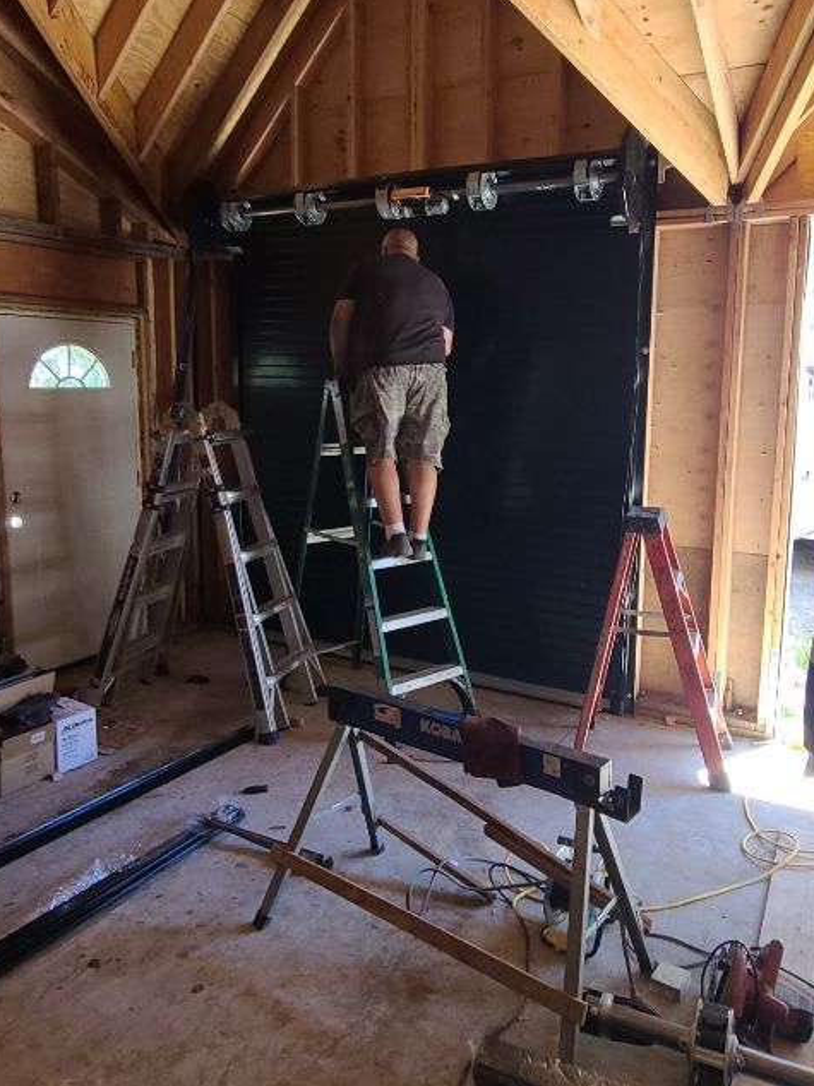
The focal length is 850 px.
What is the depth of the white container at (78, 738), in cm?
375.2
